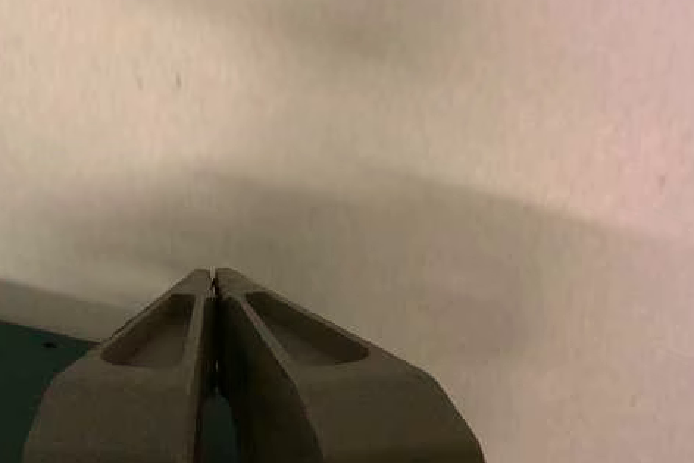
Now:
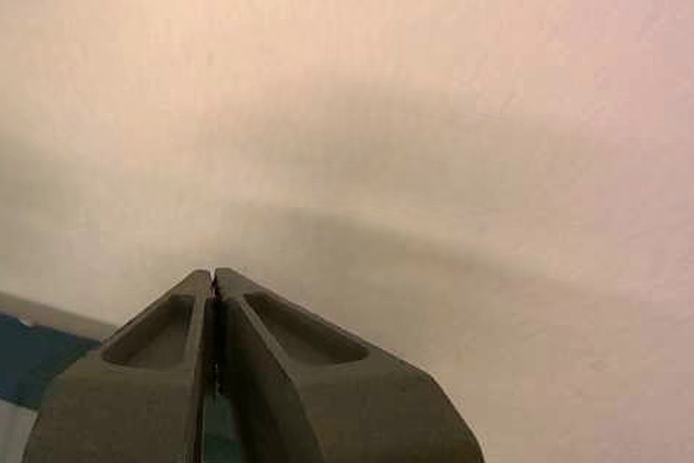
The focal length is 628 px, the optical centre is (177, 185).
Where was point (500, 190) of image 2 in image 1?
[613, 321]
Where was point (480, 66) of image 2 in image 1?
[612, 131]
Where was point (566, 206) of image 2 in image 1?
out of view
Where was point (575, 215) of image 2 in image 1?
out of view
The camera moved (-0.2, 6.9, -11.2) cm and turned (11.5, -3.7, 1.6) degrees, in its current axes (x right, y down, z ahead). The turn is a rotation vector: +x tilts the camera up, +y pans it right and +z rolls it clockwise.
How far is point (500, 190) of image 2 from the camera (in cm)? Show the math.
Same point in image 1: (613, 321)
Lens distortion: small
Corrected for the turn = (613, 321) rotated by (-11.5, 3.7, -1.6) degrees = (715, 457)
Shift in y = 457 - 190 = 267 px
Pixels from centre = 457 - 185 = 272 px
Depth = (focal length · move down - pixels from centre · move ahead) / shift = (628 · 6.9 - 272 · (-11.2)) / 267 = (4333.2 - (-3046.4)) / 267 = 7379.6 / 267 = 27.6 cm
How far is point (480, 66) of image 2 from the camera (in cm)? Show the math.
Same point in image 1: (612, 131)
Lens distortion: small
Corrected for the turn = (612, 131) rotated by (-11.5, 3.7, -1.6) degrees = (675, 245)
Shift in x = 675 - 480 = 195 px
Pixels from centre = 675 - 177 = 498 px
Depth = (focal length · move right - pixels from centre · move ahead) / shift = (628 · (-0.2) - 498 · (-11.2)) / 195 = (-125.6 - (-5577.6)) / 195 = 5452 / 195 = 28.0 cm
